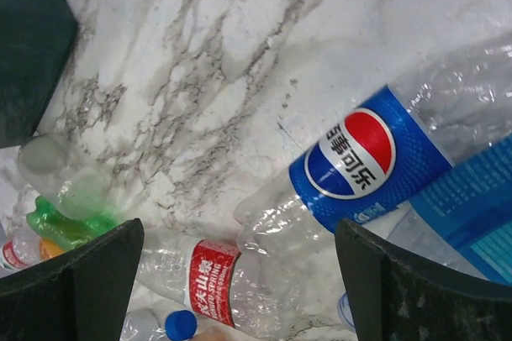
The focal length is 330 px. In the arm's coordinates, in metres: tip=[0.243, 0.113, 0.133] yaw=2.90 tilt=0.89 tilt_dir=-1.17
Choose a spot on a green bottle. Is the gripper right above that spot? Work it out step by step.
Green bottle: at (69, 233)
Going straight down, the gripper lands at: (305, 199)
Gap right in the picture ≈ -0.326 m
Gap up in the picture ≈ -0.086 m
Picture right, in the arm's axes = (cos(yaw), sin(yaw)) = (cos(2.90), sin(2.90)) = (-0.971, 0.239)
Picture up, in the arm's axes = (-sin(yaw), cos(yaw)) = (-0.239, -0.971)
Move = gap right × picture right + gap up × picture up = -0.326 × (-0.971, 0.239) + (-0.086) × (-0.239, -0.971) = (0.337, 0.006) m
Target = tip + move = (0.243, 0.113) + (0.337, 0.006) = (0.580, 0.119) m
Distance to move = √(0.337² + 0.006²) = 0.337 m
Lined up (within 0.02 m)? 0.337 ≥ 0.02, so no
